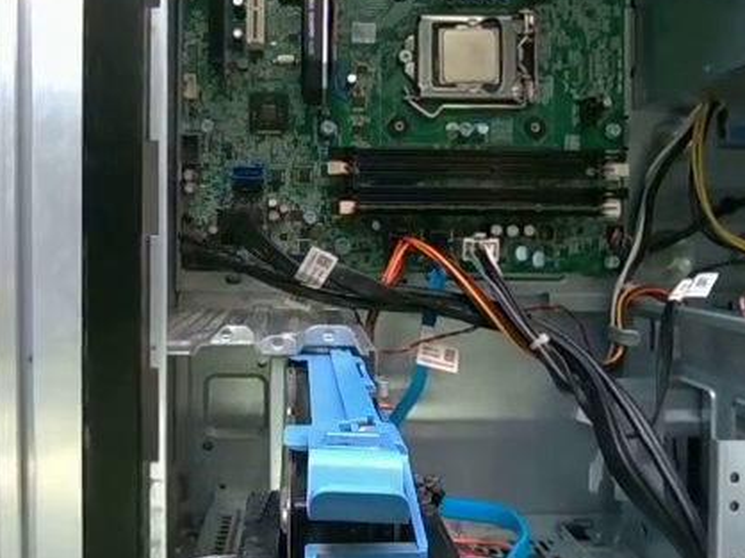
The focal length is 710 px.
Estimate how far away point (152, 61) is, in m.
0.24
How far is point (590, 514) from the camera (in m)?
0.41
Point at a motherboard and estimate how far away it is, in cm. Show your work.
Position in the image: (403, 18)
Endpoints: (181, 46), (628, 54)
Apparent size = √((628 - 181)² + (54 - 46)²) = 447 px
Physical size ≈ 24.6 cm
Depth = focal length × physical size / apparent size = 710 × 24.6 / 447 = 39.1 cm
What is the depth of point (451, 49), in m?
0.38
